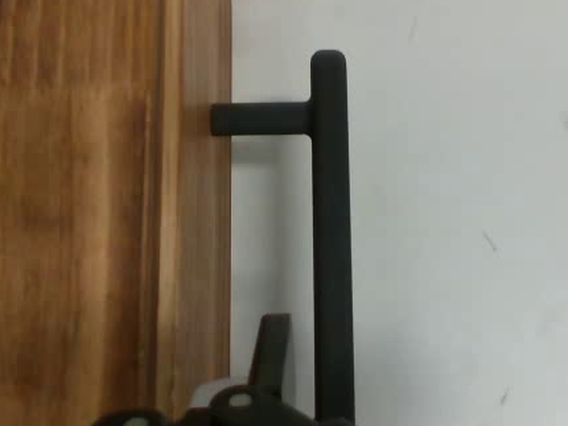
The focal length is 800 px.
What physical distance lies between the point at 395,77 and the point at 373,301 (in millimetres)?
111

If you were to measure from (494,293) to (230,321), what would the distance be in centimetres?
12.1

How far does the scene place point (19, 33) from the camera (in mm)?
265

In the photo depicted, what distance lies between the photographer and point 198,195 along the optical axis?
0.298 metres

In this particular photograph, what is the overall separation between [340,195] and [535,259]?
10.9 centimetres

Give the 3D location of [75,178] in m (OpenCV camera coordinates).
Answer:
(-0.064, -0.010, 0.252)

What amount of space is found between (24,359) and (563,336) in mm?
230

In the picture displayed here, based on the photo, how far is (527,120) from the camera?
377 mm

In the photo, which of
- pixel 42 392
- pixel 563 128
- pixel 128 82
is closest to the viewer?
pixel 42 392

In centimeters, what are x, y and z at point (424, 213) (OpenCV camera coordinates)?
(6.6, 0.0, 37.2)

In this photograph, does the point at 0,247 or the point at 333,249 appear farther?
the point at 333,249

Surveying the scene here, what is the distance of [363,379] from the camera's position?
0.357 meters

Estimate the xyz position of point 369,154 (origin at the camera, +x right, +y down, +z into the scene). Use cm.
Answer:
(4.1, -2.8, 38.2)

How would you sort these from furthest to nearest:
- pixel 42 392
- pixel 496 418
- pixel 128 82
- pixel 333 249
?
pixel 496 418
pixel 333 249
pixel 128 82
pixel 42 392

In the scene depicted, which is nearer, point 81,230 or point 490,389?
point 81,230

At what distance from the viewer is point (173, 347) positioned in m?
0.254

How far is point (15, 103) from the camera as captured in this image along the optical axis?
26.0 centimetres

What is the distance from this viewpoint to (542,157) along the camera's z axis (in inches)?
14.64

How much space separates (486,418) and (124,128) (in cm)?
20.4

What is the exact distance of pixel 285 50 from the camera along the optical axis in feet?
1.313

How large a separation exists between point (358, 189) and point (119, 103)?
0.151 metres

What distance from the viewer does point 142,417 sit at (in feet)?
0.434

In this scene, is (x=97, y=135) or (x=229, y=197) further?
(x=229, y=197)
